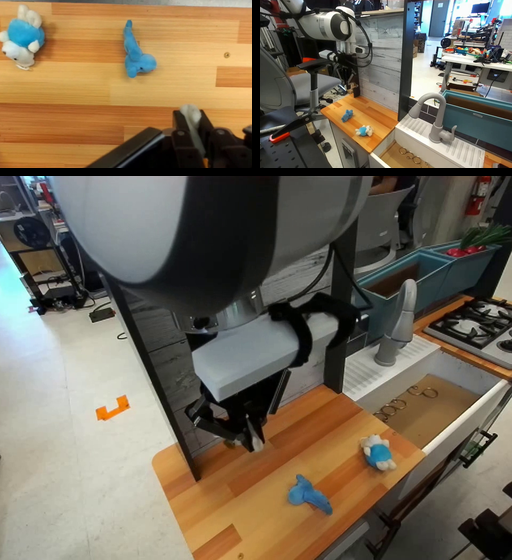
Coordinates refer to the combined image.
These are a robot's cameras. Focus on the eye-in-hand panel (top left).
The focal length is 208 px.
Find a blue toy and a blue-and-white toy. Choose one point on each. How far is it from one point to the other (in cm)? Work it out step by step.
Blue toy: at (134, 53), depth ≈ 25.4 cm
Blue-and-white toy: at (24, 34), depth ≈ 26.1 cm
Offset across the image ≈ 14.1 cm
Depth offset = 26.1 - 25.4 = 0.7 cm
Straight-line distance = √(offset across the image² + depth offset²) = √(14.1² + 0.7²) = 14.1 cm
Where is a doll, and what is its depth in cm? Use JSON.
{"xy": [190, 110], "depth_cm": 16.2}
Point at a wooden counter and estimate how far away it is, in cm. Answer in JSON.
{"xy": [61, 122], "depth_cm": 32.0}
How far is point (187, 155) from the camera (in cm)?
9.8
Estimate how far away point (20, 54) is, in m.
0.269
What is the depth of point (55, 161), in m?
0.332
